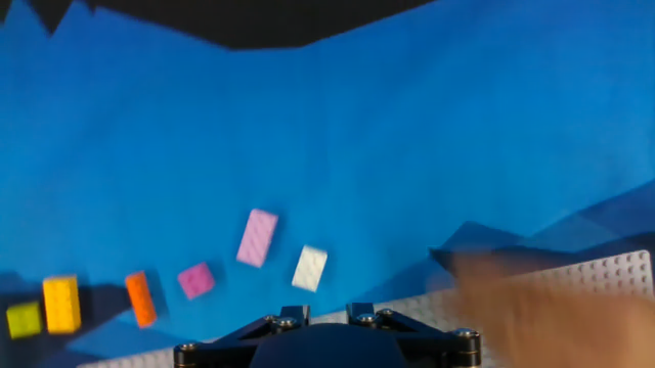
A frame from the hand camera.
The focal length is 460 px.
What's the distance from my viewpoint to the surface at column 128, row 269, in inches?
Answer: 11.8
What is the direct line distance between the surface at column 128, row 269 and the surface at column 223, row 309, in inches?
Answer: 2.6
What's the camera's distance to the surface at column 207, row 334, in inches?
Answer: 12.0
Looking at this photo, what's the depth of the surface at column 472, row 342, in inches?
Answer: 5.1
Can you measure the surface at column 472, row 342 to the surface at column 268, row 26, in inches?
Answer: 8.9
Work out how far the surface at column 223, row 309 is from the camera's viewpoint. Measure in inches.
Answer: 12.0
